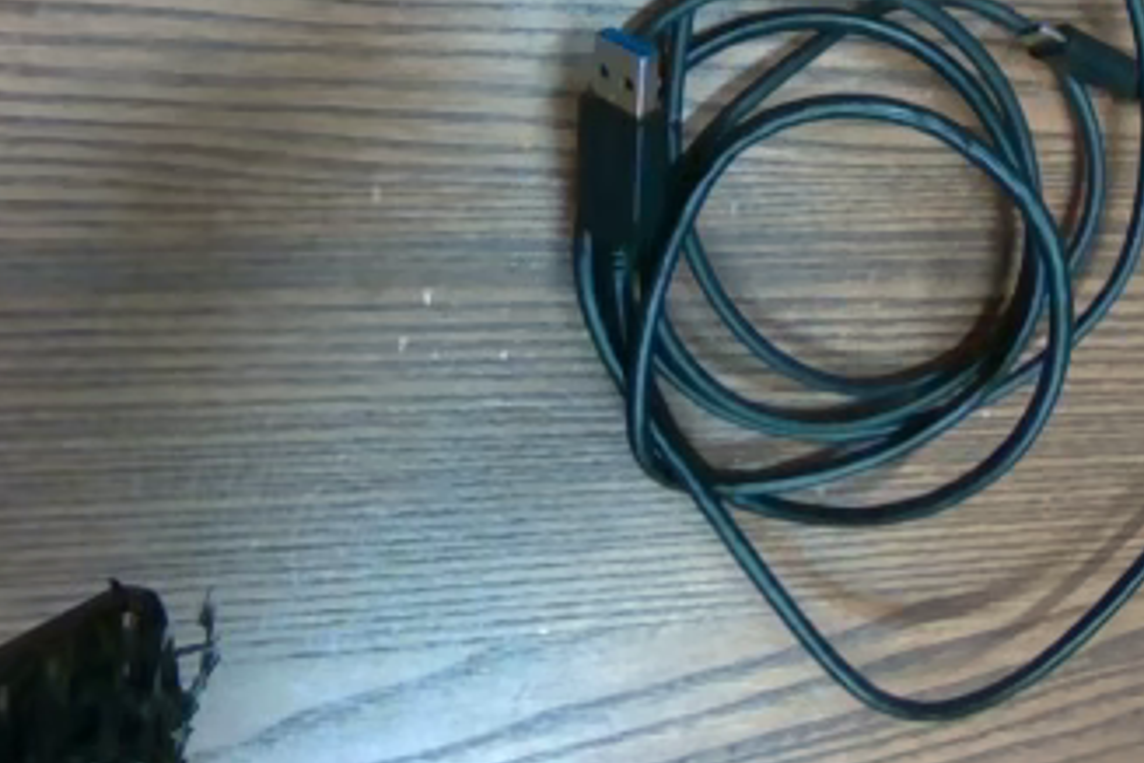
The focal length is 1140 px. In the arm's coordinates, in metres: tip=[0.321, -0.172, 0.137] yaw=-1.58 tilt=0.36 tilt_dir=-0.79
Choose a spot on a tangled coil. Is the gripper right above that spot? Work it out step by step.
Tangled coil: at (620, 197)
Spot straight below the gripper: (552, 278)
Gap right in the image ≈ 0.010 m
Gap up in the image ≈ 0.020 m
Image right, in the arm's axes = (cos(yaw), sin(yaw)) = (cos(-1.58), sin(-1.58)) = (-0.009, -1.000)
Image up, in the arm's axes = (-sin(yaw), cos(yaw)) = (1.000, -0.009)
Move = gap right * image right + gap up * image up = 0.010 * (-0.009, -1.000) + 0.020 * (1.000, -0.009) = (0.020, -0.010) m
Goal = tip + move = (0.321, -0.172) + (0.020, -0.010) = (0.341, -0.182) m
Length of the move = sqrt(0.020^2 + (-0.010)^2) = 0.022 m
Lined up (within 0.02 m)? 0.022 >= 0.02, so no
